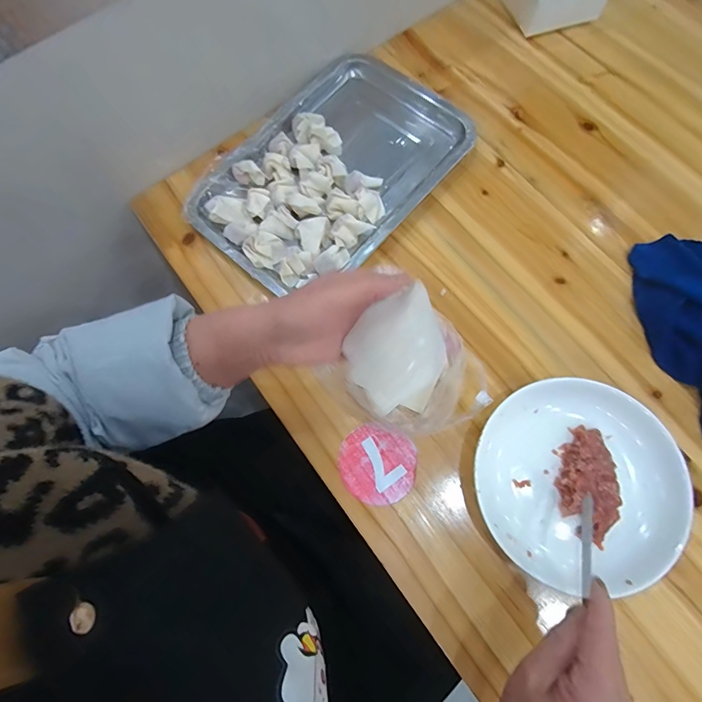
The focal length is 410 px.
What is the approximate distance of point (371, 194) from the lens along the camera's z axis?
1.450 feet

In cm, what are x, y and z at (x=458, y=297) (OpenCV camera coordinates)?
(11.4, -5.7, 43.0)

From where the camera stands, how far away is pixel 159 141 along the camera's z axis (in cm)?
44.5

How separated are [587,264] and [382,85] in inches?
12.60

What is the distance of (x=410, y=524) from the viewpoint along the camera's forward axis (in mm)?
384

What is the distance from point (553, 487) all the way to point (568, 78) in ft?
1.603

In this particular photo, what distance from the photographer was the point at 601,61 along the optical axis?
518mm

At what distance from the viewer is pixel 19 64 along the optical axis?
1.046 feet

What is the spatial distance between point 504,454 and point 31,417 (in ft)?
1.163

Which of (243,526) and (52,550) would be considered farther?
(243,526)

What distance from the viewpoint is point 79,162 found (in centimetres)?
40.9

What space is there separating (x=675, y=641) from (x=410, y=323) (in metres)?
0.349

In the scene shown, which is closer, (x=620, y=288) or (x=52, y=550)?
(x=52, y=550)

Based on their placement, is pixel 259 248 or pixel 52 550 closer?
pixel 52 550

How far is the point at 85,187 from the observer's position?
1.414 ft

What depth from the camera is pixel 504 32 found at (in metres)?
0.520

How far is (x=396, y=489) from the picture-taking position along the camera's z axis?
0.379 meters

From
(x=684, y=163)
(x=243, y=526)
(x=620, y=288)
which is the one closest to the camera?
(x=243, y=526)

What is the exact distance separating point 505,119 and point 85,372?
1.699 feet

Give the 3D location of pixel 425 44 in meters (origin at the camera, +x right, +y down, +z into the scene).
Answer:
(0.096, -0.393, 0.523)

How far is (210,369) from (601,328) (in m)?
0.377

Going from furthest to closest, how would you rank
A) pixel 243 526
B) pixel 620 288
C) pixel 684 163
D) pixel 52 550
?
pixel 684 163, pixel 620 288, pixel 243 526, pixel 52 550

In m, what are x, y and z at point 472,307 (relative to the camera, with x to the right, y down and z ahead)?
(0.127, -0.046, 0.429)
